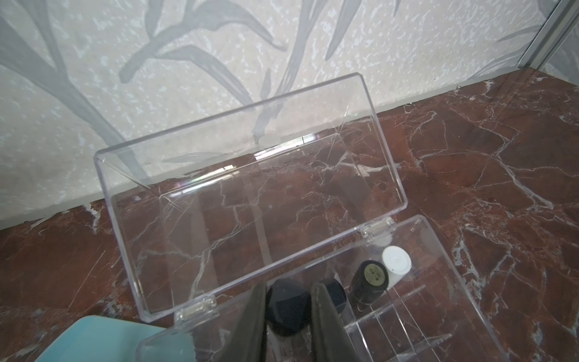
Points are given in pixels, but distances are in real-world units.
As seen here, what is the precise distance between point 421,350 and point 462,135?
289 mm

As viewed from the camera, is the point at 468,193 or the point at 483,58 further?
the point at 483,58

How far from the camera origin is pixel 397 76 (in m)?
0.381

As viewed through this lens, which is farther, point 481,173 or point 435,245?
point 481,173

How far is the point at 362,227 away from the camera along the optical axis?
133mm

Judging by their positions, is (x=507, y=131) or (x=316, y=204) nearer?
(x=316, y=204)

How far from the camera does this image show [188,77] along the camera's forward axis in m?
0.273

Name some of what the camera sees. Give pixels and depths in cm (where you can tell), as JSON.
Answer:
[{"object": "black lipstick", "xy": [289, 310], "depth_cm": 7.9}, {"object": "black faceted tube", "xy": [335, 293]}, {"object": "dark tube", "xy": [371, 277], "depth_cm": 12.9}, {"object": "clear organizer", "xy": [427, 259]}]

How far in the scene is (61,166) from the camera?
0.966ft

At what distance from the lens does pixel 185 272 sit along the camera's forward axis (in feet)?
0.731

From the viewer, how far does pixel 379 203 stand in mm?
254

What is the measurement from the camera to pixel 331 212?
0.251 meters

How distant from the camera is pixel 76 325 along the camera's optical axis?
0.190 meters

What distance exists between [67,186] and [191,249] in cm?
25.3

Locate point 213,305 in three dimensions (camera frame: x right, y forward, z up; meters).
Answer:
(-0.043, 0.115, -0.067)

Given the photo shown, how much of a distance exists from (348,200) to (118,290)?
0.910 ft

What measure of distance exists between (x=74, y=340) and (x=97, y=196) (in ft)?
0.659

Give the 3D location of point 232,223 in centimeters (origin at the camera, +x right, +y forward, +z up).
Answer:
(-7.0, 25.4, -5.1)
